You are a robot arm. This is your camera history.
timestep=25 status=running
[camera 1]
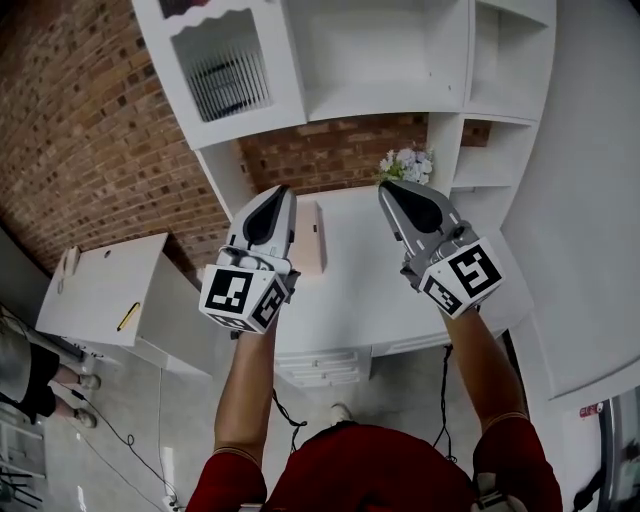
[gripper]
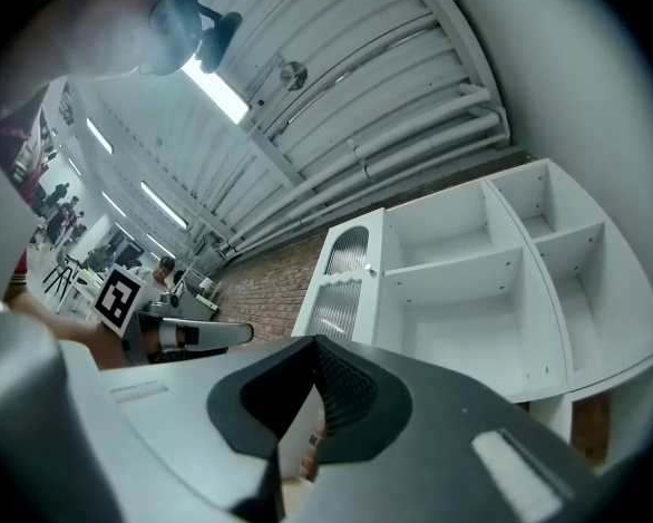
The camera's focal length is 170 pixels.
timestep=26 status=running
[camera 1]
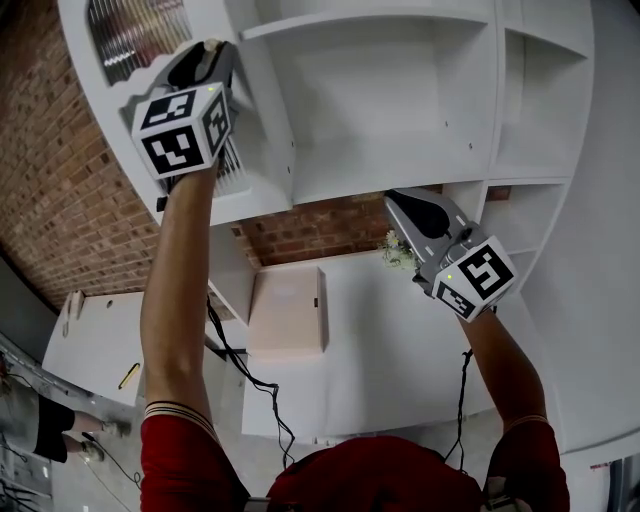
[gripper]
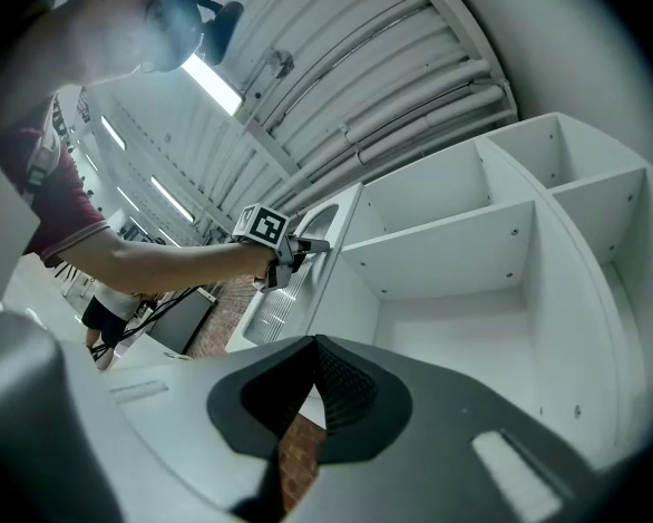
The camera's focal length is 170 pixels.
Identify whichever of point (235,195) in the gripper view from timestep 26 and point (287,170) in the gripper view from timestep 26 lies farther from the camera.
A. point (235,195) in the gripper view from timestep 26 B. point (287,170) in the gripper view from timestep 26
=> A
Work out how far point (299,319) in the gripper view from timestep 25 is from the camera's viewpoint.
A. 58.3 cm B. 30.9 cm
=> A
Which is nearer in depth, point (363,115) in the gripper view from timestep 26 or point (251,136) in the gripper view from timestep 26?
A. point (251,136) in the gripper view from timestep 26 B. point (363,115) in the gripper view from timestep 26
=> B
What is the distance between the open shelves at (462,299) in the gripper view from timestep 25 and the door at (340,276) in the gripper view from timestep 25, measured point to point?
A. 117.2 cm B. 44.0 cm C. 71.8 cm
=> B
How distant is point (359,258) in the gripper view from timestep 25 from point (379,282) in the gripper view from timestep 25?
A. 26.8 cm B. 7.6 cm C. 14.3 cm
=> C
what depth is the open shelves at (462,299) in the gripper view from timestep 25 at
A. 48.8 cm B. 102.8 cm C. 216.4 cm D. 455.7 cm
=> A
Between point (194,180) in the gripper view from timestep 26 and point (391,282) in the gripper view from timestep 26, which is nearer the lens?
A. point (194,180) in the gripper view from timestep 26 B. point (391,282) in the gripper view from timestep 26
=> B
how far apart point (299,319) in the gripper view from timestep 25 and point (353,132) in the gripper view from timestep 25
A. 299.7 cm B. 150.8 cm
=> B
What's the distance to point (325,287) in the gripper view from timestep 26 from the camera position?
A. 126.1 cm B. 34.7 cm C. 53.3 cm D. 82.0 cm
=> B
